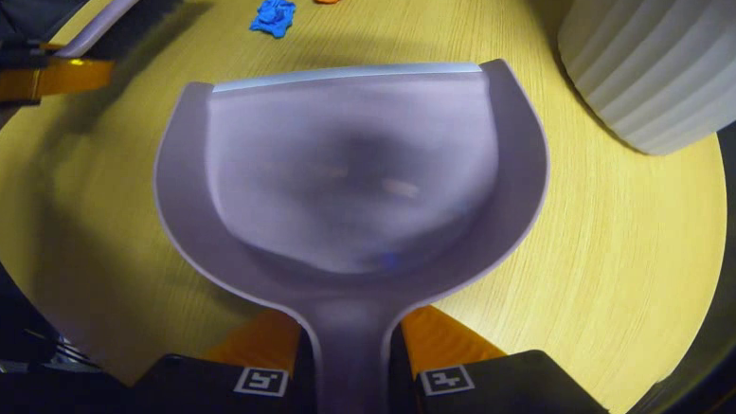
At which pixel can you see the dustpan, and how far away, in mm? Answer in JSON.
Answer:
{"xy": [351, 173], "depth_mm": 165}

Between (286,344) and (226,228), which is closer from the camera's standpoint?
(286,344)

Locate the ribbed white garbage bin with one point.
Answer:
(666, 50)

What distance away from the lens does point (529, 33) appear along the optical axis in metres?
0.22

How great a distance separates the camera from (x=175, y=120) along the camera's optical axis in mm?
142

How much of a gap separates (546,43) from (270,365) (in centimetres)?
33.5

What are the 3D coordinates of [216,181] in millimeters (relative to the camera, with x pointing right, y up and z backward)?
(-90, 15, -163)

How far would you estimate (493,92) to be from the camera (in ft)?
0.52

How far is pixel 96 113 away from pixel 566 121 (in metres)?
0.44

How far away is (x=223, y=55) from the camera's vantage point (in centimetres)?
21.4

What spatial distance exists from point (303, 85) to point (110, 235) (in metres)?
0.21

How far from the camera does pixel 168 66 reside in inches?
8.40

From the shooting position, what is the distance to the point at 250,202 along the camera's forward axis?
163 mm

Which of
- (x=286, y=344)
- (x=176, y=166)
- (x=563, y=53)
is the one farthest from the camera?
(x=563, y=53)

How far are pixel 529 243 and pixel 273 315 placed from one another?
0.515 ft

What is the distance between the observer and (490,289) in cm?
17.2

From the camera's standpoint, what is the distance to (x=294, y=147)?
166mm

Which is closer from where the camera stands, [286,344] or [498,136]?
[286,344]

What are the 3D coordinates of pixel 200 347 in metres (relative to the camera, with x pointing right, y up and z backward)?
(-0.112, -0.117, -0.168)
